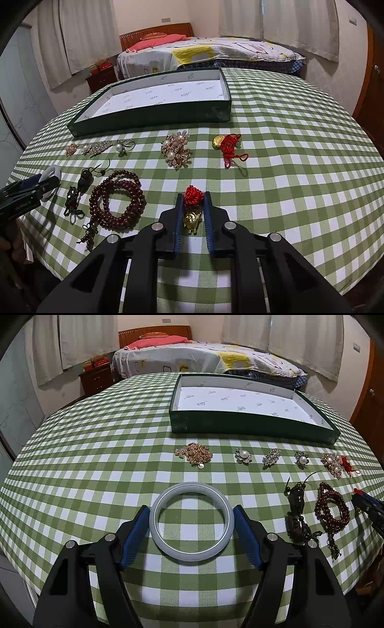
The point at 71,491 lies at roughly 13.7 cm from the camera.
From the point at 301,415 to the green box at 240,426 it is 21.8 cm.
The z-distance from the camera to the crystal brooch at 271,457 is 16.3 cm.
In camera coordinates, the dark pendant at 296,500 has a depth of 12.1 cm.
